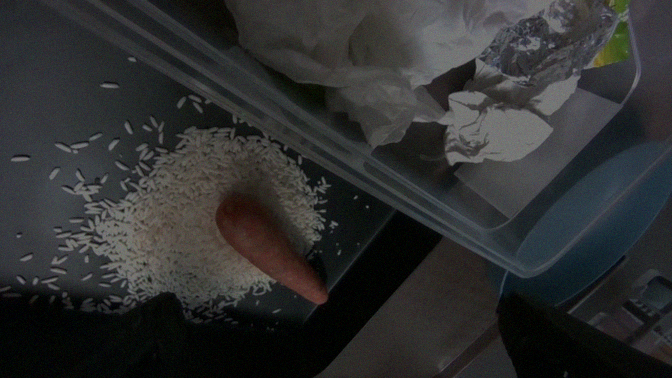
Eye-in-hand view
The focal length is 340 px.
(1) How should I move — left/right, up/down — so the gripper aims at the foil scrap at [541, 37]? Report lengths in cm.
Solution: To center the foil scrap at [541, 37] on the tool axis, the gripper moves 8.9 cm to the right and 6.7 cm up.
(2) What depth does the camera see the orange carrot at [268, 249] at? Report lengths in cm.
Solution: The scene depth at the orange carrot at [268, 249] is 19.2 cm.
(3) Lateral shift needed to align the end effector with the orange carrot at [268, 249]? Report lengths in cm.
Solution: The left-right offset of the orange carrot at [268, 249] with respect to the end effector is 3.9 cm to the left.
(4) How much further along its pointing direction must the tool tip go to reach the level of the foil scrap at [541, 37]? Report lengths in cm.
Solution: To be level with the foil scrap at [541, 37], the gripper must still advance 9.2 cm.
